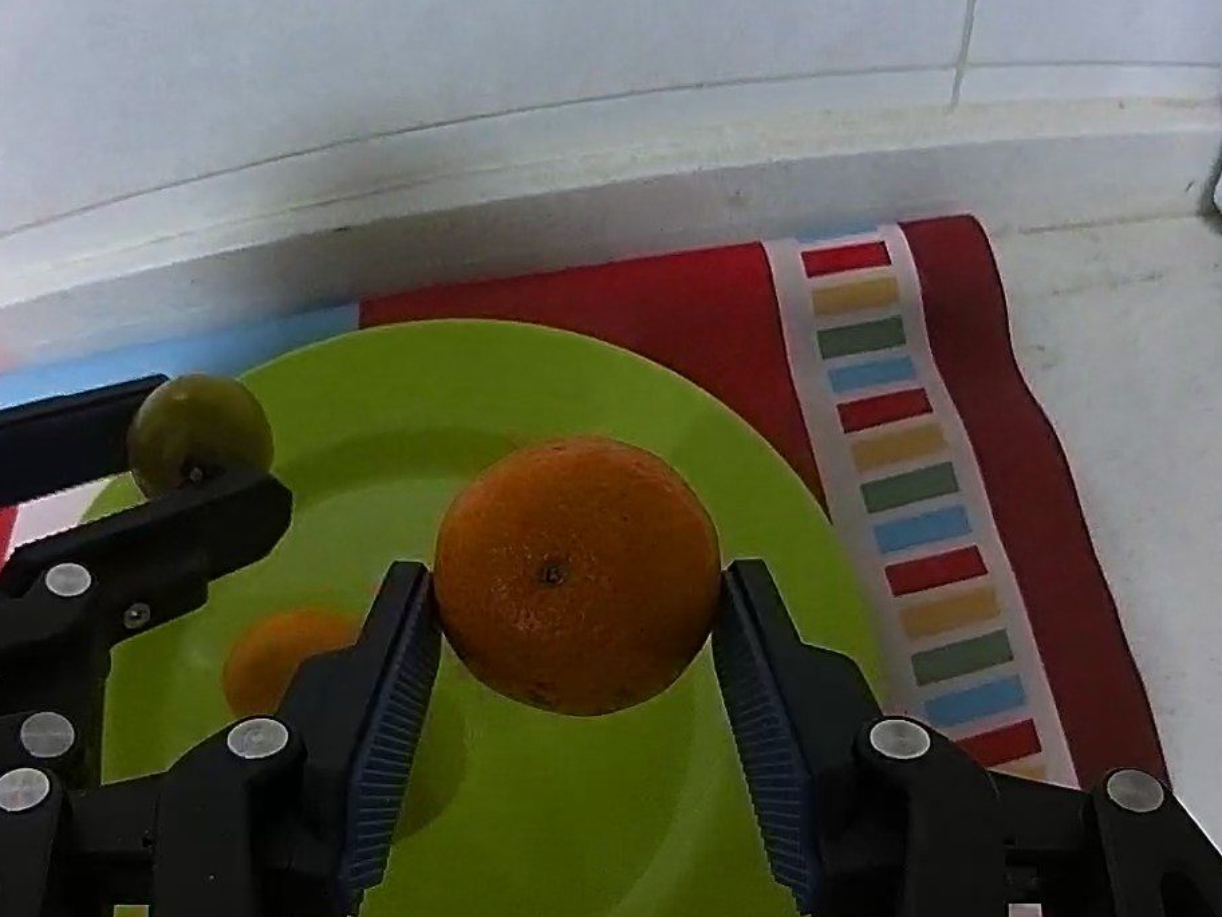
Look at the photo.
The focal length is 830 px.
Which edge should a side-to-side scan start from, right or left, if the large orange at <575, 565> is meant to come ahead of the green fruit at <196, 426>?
right
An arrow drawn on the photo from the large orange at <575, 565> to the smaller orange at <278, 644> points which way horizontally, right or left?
left
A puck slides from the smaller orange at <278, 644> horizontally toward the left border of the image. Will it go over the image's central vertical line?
no
